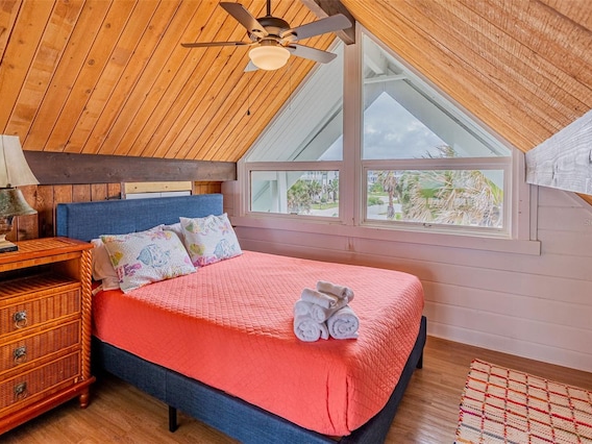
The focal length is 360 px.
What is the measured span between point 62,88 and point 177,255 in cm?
137

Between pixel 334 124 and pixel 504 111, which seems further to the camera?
pixel 334 124

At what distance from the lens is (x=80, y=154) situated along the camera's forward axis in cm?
283

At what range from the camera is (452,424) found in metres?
2.15

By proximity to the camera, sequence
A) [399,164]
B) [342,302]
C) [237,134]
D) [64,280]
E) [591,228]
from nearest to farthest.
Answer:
[342,302]
[64,280]
[591,228]
[399,164]
[237,134]

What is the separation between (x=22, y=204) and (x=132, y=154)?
1.26 metres

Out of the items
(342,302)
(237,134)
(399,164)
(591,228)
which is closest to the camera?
(342,302)

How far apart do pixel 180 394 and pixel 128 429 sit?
0.43m

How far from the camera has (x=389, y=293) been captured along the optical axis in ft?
7.65

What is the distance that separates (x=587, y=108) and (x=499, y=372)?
85.6 inches

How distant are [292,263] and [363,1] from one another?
2.05 meters

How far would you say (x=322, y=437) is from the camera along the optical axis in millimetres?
1550

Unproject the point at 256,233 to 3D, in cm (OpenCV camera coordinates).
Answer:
(-47, 14, 435)

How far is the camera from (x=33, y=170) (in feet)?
8.29

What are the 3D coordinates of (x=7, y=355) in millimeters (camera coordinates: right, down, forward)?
(-1547, 719, 1909)

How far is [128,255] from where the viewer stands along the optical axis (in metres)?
2.53

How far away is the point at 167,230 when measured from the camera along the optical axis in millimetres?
3065

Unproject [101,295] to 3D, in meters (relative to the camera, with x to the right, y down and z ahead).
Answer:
(-1.31, 0.50, 2.41)

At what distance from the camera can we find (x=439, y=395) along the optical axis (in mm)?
2427

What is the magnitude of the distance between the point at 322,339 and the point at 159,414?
50.1 inches

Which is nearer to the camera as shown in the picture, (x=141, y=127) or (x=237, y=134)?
(x=141, y=127)

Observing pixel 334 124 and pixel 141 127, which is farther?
pixel 334 124

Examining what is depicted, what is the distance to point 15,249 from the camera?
204cm
